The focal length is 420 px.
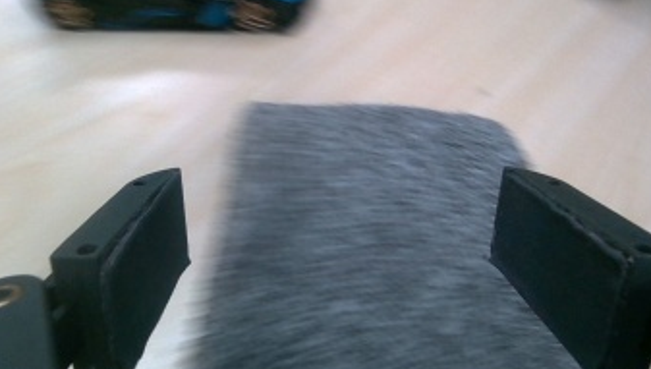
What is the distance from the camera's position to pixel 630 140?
205 mm

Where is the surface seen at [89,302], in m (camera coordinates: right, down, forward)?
(-0.036, 0.018, 0.063)

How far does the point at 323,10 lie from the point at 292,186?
123 millimetres

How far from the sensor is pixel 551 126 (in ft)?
0.67

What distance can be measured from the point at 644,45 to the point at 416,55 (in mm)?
137

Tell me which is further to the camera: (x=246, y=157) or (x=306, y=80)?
(x=306, y=80)

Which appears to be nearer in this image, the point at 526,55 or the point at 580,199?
the point at 580,199

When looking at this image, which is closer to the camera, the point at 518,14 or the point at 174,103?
the point at 174,103

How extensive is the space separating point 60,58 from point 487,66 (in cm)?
21.9

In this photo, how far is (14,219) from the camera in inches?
5.91

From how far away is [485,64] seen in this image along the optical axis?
0.739ft

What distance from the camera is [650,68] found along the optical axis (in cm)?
23.7

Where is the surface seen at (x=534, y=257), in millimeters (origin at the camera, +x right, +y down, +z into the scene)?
(41, 14, 86)

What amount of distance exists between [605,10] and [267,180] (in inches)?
9.58

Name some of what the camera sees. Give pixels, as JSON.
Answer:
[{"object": "cloth", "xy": [371, 254]}]

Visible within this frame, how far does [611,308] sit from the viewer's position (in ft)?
0.22

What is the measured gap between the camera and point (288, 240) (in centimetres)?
15.8

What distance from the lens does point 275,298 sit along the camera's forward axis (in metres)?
0.15
